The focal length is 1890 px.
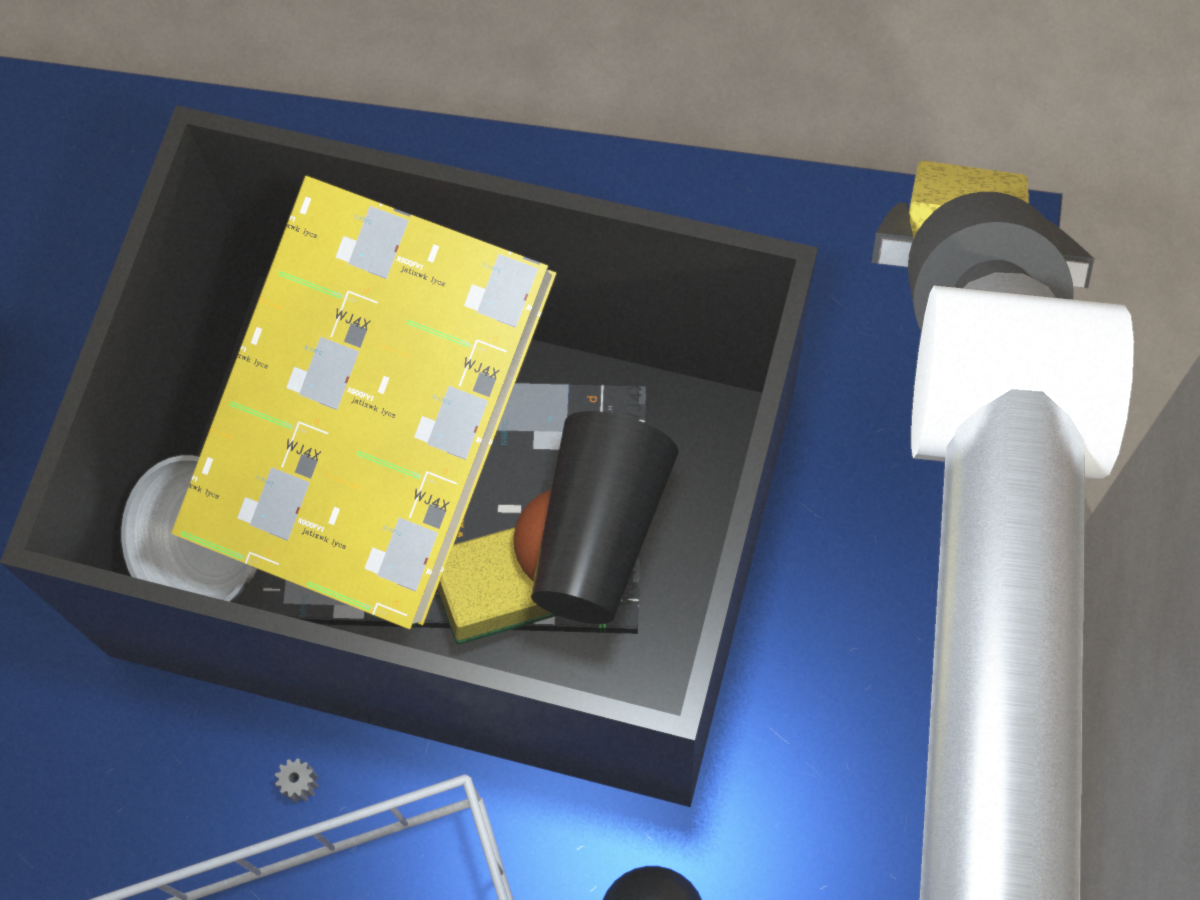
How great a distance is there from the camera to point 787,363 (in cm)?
108.3

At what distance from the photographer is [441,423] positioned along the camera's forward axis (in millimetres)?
1074

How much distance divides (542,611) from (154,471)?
260mm

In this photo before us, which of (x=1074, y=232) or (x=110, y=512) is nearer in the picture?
(x=110, y=512)

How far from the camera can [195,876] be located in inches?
47.77

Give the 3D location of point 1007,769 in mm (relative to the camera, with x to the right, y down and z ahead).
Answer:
(158, 124, 732)

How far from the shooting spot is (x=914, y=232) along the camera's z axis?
1085 millimetres

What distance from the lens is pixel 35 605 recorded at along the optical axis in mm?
1279

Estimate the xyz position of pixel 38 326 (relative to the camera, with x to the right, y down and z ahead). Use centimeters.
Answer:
(-40.1, -8.8, 135.0)

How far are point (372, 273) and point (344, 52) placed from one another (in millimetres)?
1281

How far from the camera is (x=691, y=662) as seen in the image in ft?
4.09

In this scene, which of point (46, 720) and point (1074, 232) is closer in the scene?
point (46, 720)

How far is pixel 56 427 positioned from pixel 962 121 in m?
1.41

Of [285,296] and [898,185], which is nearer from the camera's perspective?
[285,296]

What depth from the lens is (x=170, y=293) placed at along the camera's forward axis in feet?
3.90

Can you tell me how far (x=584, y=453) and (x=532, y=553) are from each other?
8.6 cm

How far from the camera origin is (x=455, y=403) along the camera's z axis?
1074 mm

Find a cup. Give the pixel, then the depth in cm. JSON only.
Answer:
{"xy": [599, 513], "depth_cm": 110.2}
